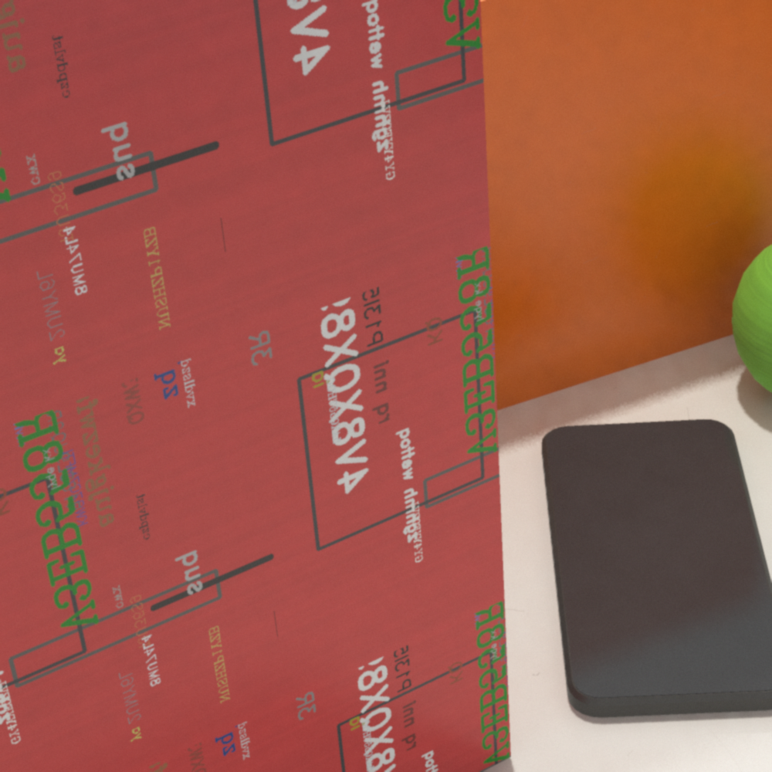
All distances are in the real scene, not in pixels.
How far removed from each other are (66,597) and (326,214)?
0.366 feet

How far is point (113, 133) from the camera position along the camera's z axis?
390 mm

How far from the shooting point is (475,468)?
1.631ft

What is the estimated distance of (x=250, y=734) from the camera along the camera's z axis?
1.636 ft

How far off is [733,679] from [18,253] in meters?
0.29

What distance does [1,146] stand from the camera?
378 mm

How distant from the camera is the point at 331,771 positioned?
52.4 centimetres

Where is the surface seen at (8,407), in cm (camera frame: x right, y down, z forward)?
(-8.4, 0.5, 40.8)

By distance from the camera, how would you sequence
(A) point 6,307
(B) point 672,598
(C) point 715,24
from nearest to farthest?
(A) point 6,307
(B) point 672,598
(C) point 715,24

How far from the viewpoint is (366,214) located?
0.44 metres

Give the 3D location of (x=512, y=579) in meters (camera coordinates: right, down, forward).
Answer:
(0.044, 0.067, 0.634)

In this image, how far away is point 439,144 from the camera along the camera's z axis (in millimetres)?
438

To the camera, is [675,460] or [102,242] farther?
[675,460]

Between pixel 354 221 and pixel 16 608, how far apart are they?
12.2cm

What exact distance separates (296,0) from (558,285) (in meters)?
0.32

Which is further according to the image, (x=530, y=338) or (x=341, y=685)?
(x=530, y=338)

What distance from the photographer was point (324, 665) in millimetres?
501
